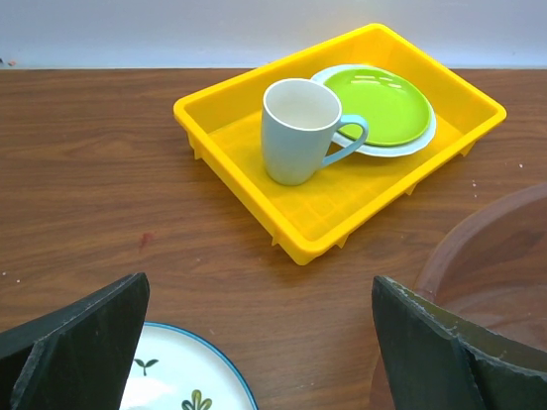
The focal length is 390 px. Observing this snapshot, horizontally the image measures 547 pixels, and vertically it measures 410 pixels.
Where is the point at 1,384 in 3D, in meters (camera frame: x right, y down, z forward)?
(-0.050, 0.033, 0.069)

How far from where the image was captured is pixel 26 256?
0.39m

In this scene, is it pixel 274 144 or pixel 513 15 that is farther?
pixel 513 15

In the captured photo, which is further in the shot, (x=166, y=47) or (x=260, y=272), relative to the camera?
(x=166, y=47)

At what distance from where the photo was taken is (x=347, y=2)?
0.59 meters

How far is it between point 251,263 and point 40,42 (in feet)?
1.48

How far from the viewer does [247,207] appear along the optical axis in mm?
433

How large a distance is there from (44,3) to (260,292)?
0.48 meters

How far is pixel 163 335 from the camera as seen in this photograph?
307 millimetres

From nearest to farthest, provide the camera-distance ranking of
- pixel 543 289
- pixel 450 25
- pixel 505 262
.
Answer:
1. pixel 505 262
2. pixel 543 289
3. pixel 450 25

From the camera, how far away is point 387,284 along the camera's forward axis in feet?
0.42

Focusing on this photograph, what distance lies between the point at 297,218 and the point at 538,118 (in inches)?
18.17

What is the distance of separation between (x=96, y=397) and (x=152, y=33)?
0.57 m

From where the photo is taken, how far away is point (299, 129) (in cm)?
38.5

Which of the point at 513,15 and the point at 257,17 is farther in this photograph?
the point at 513,15

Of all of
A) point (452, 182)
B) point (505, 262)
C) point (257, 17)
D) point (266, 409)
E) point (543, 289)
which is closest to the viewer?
point (266, 409)

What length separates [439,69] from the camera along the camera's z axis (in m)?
0.56

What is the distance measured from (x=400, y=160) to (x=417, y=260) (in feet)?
0.49

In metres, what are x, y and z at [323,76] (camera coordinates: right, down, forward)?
(0.070, -0.178, 0.542)

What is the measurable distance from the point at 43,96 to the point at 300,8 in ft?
1.25

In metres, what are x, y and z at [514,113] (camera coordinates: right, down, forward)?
(0.389, -0.148, 0.616)

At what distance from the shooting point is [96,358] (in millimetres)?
105

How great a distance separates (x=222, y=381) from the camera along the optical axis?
0.29 meters
